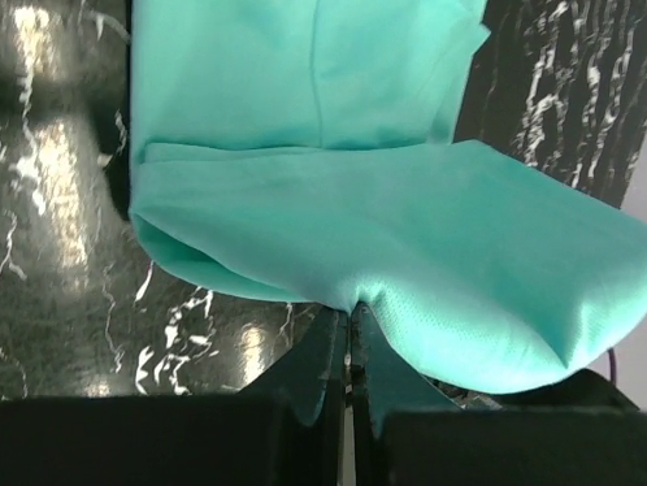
The camera sees point x=400, y=194 at a depth of 26 centimetres.
The camera sees point x=594, y=73 at a depth of 47 centimetres.
The camera sees point x=368, y=86 at a depth of 30 centimetres.
The camera sees point x=541, y=321 at a depth of 19 centimetres.
The camera sees point x=47, y=120 at a depth of 22 centimetres.
